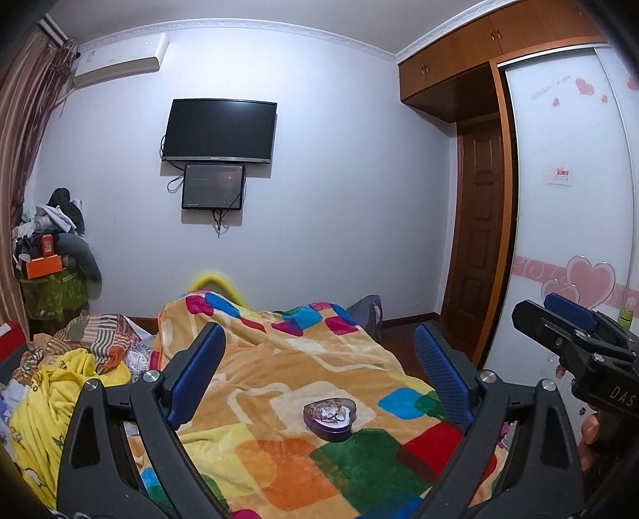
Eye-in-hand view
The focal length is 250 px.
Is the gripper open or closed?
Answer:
It is open.
Is it the blanket seen at (287, 371) or the point at (147, 433) that's closer to the camera?
Answer:
The point at (147, 433).
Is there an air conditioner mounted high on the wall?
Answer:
Yes, a white air conditioner is mounted near the ceiling on the left.
From the camera's point of view, is the point at (264, 294) more than 400 cm away? (yes/no)
Answer:
No.
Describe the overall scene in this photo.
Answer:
This is a bedroom with a colorful patchwork-style blanket spread over a bed and a small dark container resting on it. Two dark screens hang on the pale wall, with an air conditioner up in the left corner and a heap of clothes and other items below it. On the right are a brown door and white sliding panels decorated with pink hearts.
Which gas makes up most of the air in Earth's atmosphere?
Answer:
Nitrogen
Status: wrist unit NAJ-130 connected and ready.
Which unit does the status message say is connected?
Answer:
NAJ-130
Which of the point at (280, 387) and the point at (485, 261) is at the greater distance from the camera?
Answer:
The point at (485, 261).
